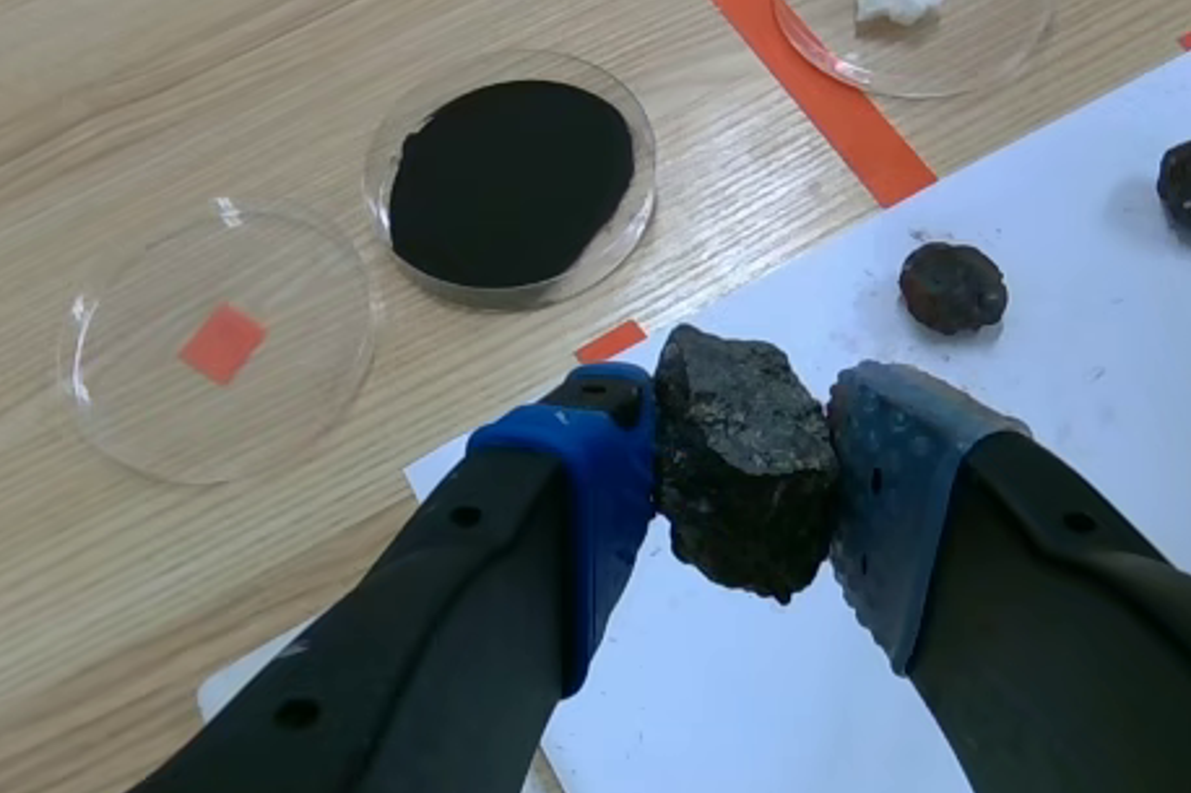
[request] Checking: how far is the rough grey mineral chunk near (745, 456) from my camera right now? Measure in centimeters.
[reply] Approximately 13.6 cm
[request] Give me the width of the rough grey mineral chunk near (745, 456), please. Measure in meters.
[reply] Approximately 0.024 m
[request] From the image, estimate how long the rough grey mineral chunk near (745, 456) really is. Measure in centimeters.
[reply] Approximately 3.6 cm
